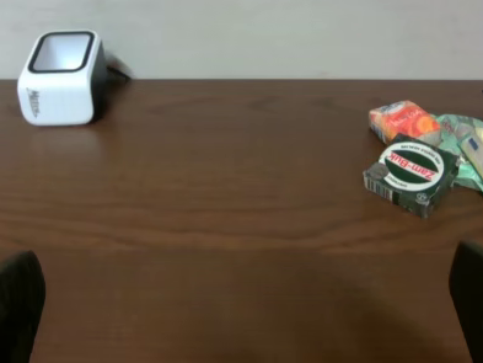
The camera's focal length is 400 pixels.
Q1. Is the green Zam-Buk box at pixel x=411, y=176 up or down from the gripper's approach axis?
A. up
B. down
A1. B

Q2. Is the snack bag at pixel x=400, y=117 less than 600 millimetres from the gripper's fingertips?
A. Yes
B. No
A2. A

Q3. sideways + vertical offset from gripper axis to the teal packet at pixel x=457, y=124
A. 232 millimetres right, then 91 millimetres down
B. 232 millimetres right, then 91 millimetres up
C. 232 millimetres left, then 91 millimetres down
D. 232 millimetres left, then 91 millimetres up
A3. A

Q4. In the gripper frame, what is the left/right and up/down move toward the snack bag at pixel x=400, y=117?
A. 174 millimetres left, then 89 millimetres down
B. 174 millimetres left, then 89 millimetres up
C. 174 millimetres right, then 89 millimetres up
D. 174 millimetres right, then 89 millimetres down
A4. D

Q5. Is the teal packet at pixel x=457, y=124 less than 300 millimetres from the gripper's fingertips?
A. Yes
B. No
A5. B

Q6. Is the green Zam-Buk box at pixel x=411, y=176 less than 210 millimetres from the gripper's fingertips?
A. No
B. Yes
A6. A

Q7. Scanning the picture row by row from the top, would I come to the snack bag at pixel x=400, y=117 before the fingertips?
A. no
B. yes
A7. B

